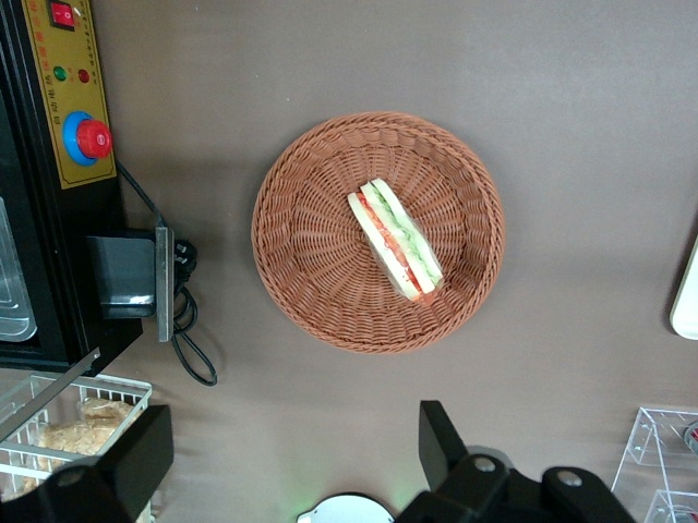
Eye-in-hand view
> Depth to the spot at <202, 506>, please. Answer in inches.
About 29.6 in.
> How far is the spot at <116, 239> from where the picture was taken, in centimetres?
About 51.0 cm.
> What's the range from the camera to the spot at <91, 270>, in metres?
About 0.509 m.
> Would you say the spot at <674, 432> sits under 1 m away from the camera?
Yes.
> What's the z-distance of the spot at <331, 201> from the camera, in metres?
About 0.518 m.
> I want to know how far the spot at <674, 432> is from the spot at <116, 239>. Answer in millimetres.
About 811 mm.
